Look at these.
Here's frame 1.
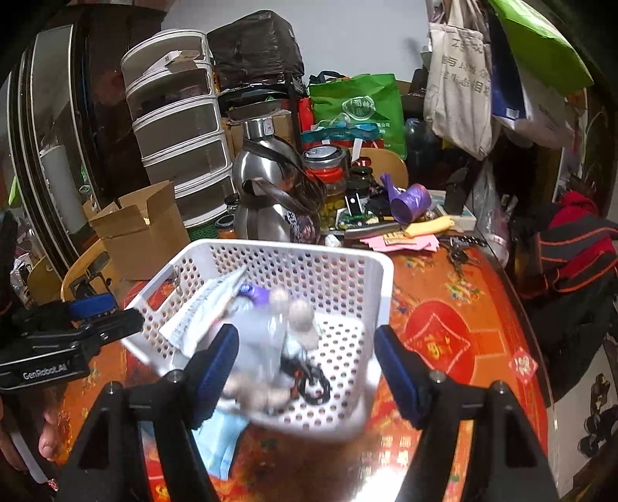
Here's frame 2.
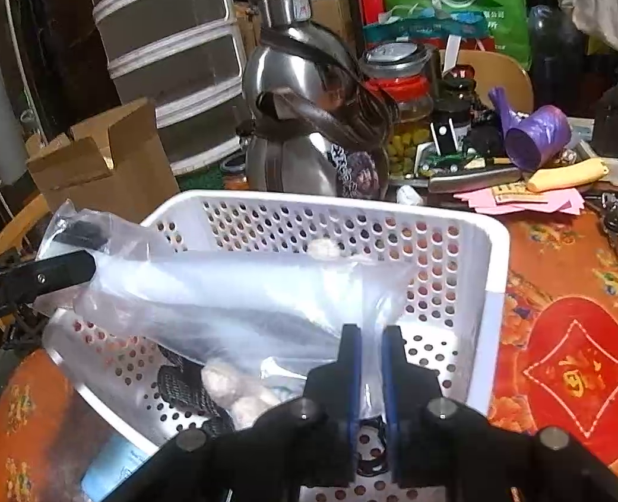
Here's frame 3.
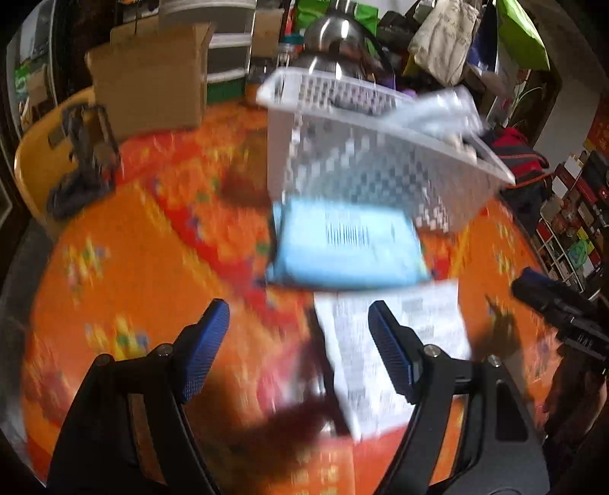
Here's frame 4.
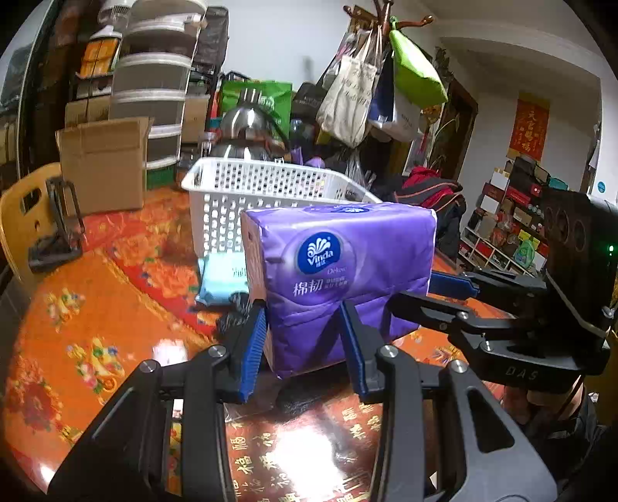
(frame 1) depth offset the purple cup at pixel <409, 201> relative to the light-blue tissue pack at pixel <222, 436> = 0.274 m.
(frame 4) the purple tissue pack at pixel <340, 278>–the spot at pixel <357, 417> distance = 0.166 m.
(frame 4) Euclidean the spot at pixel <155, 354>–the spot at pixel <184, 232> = 0.308 m.
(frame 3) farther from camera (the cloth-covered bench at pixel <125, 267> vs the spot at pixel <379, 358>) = The cloth-covered bench at pixel <125, 267>.
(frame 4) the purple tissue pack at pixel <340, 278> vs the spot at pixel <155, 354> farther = The spot at pixel <155, 354>.
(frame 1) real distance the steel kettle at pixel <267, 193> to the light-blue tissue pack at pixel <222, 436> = 0.338 m.
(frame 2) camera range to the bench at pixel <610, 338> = 0.240 m.
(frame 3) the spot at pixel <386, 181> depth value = 0.219 m.
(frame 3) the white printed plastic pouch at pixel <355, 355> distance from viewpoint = 0.166 m.
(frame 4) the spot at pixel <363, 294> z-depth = 0.125 m.
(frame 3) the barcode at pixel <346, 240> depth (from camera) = 0.214 m.
